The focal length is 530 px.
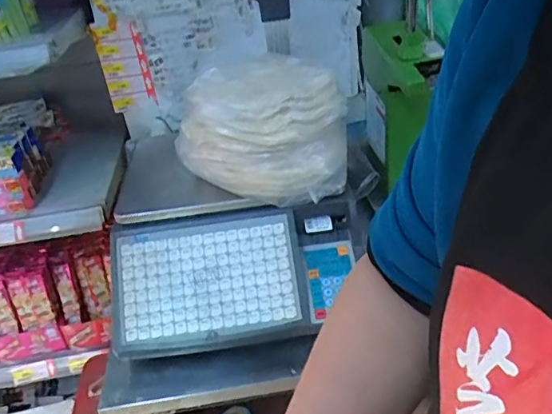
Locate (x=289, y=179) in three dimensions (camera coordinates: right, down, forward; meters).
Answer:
(0.018, -0.037, 0.716)

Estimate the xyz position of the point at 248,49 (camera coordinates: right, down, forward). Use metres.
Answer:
(-0.060, -0.341, 1.148)

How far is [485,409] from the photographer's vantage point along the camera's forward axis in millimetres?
209

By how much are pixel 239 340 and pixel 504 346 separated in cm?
53.0

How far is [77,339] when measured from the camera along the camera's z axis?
1.14m

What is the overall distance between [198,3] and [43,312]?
738 mm

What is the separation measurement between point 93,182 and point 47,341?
36.1cm

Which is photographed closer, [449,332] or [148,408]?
[449,332]

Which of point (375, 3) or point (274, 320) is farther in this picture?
point (375, 3)

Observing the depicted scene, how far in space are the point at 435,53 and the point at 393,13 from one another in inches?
18.55

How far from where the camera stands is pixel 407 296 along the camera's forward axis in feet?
1.23

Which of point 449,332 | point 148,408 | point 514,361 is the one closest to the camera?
point 514,361

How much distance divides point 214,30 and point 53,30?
1.157 feet

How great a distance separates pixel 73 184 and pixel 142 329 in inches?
18.81

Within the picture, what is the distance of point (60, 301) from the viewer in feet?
3.72

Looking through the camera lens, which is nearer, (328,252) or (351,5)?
(328,252)

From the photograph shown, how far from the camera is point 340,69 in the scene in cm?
124.0

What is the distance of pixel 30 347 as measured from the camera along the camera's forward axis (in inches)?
44.43

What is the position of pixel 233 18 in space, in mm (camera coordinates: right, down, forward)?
(-93, -413, 1168)

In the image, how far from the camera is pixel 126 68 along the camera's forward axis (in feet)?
3.87

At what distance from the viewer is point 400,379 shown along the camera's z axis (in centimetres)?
35.6

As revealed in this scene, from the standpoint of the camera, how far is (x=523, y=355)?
0.643ft

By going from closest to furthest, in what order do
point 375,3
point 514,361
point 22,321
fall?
point 514,361 → point 22,321 → point 375,3
